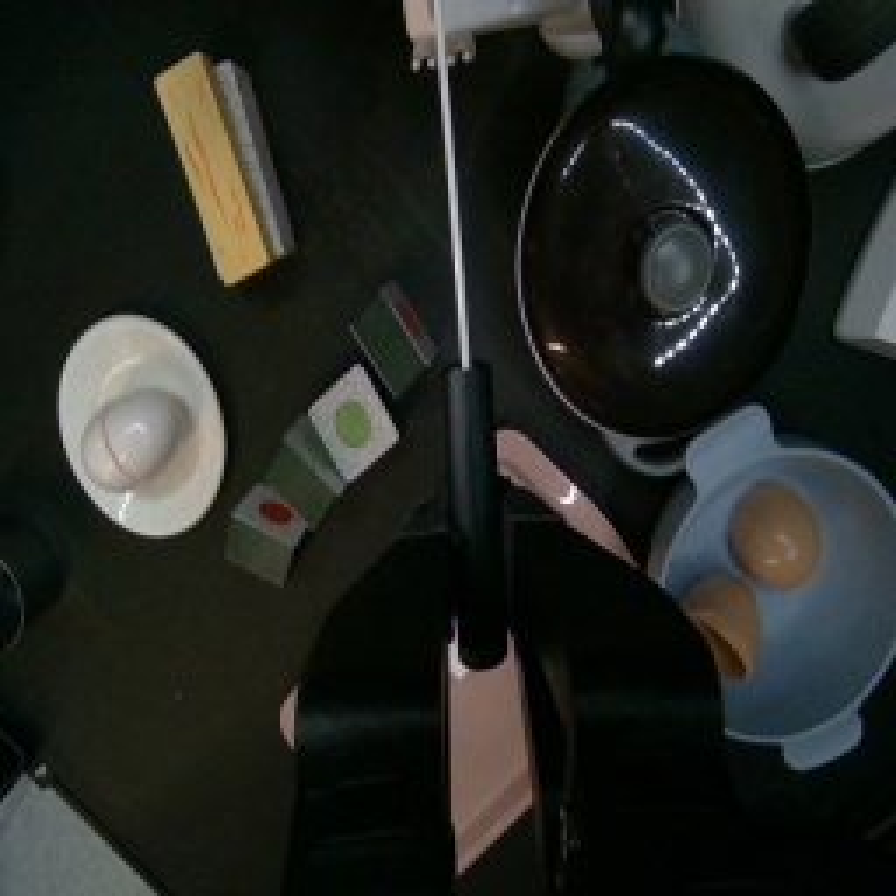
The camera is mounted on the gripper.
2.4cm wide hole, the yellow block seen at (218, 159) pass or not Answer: No
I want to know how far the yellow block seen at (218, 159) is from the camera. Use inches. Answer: 10.1in
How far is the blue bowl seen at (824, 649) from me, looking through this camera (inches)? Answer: 11.4in
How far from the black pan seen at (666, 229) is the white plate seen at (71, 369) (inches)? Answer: 12.6in
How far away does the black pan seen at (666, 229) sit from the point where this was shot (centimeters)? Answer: 20.1cm
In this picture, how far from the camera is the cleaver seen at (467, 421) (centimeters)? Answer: 11.3cm
